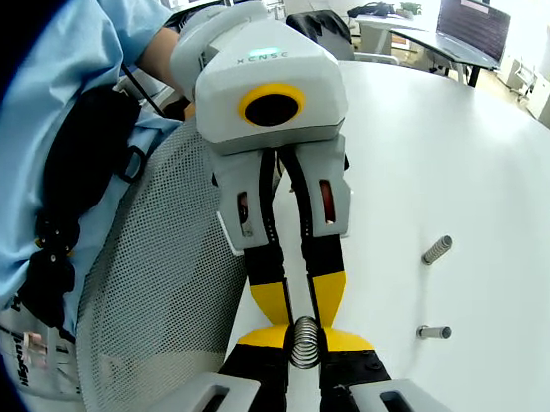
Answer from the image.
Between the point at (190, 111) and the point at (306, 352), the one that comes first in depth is the point at (306, 352).
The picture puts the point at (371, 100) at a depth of 38.2 cm.
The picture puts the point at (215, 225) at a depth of 28.0 cm.
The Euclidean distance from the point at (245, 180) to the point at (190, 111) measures 159.4 cm.
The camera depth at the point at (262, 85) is 6.7 cm.
